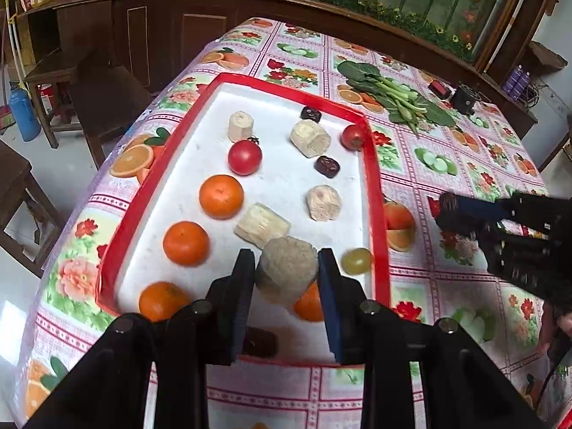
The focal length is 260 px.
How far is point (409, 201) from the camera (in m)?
0.289
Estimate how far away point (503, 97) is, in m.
1.077
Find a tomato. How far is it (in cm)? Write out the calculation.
Pixel: (245, 152)
Opposite edges: (240, 140), (249, 174)
Size in the image = √((249 − 240)² + (174 − 140)²) = 35 px
Physical size ≈ 3.2 cm
Depth = focal length × physical size / size in the image = 260 × 3.2 / 35 = 23.8 cm
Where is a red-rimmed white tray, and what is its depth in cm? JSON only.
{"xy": [195, 152], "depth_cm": 25.5}
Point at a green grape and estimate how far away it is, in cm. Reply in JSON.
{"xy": [355, 261], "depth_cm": 20.3}
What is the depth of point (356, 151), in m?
0.319
